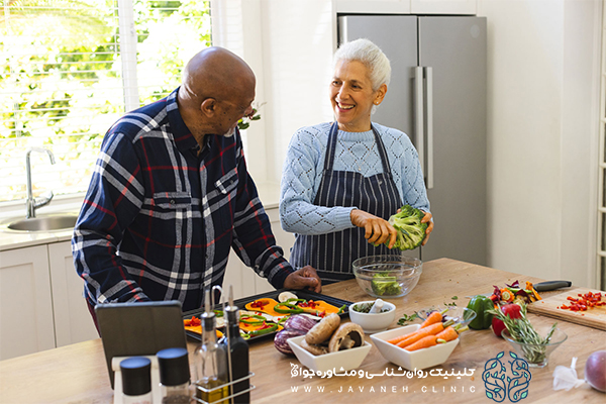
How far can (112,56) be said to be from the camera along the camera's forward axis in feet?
11.5

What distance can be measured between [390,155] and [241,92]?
836 millimetres

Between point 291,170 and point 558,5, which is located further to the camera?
point 558,5

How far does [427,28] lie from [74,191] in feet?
7.29

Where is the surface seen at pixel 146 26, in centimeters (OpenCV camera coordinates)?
(-92, -104, 358)

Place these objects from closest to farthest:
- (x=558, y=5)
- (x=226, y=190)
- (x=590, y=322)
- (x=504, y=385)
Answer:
(x=504, y=385) → (x=590, y=322) → (x=226, y=190) → (x=558, y=5)

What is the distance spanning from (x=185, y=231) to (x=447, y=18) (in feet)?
7.88

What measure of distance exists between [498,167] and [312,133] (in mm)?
1934

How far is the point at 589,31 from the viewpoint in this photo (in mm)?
3375

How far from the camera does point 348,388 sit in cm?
128

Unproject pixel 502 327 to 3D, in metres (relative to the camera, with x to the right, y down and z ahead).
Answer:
(0.50, 0.32, 1.53)

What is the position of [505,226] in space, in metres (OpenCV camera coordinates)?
(1.27, 0.15, 3.79)

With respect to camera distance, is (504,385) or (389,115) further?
(389,115)

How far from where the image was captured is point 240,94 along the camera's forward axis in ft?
5.35

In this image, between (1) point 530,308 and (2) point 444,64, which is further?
(2) point 444,64

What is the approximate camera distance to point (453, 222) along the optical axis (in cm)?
371

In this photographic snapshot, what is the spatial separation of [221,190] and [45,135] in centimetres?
192

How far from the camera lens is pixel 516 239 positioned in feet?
12.2

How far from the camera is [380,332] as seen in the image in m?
1.45

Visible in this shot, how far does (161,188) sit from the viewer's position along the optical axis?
1726 mm

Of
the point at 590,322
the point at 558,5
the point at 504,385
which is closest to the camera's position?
the point at 504,385

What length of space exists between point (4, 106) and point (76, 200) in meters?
0.63

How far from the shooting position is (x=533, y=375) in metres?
1.32
